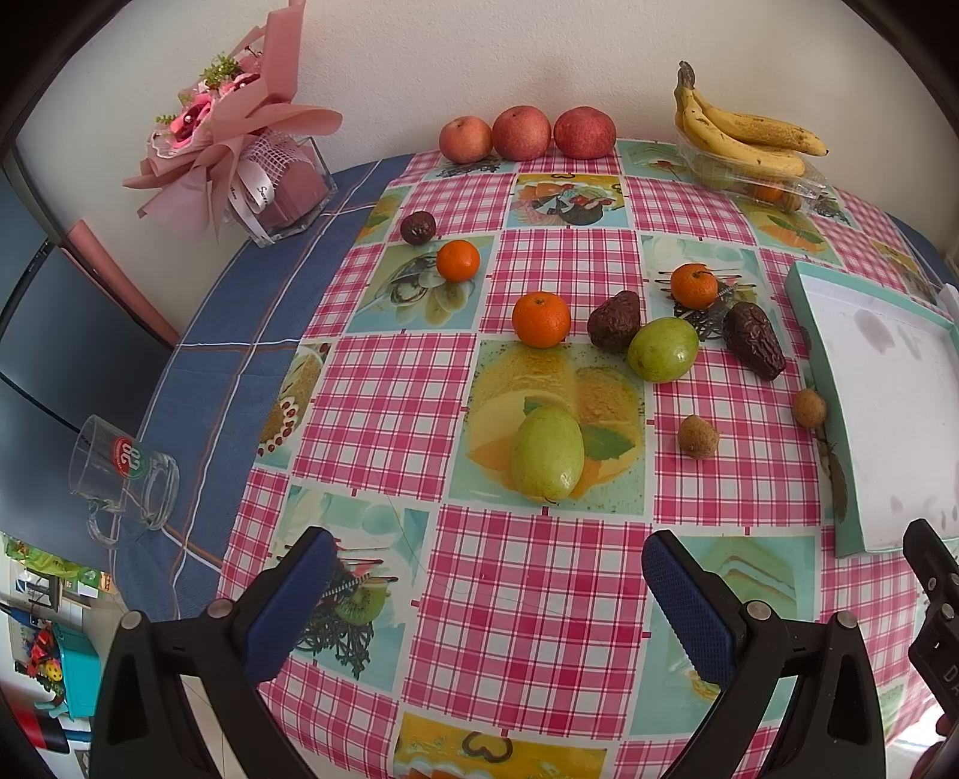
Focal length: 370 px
Is it the bouquet at (234, 155) or the green fruit at (664, 350) that's closer to the camera?
A) the bouquet
B) the green fruit
=> B
Please work out how wide the tangerine at (540, 314) is.
A) 3.8 centimetres
B) 10.1 centimetres
C) 6.2 centimetres
D) 16.6 centimetres
=> A
I'd like the distance from the camera to the tangerine at (540, 314).
A) 22.0 centimetres
B) 12.8 centimetres
=> A
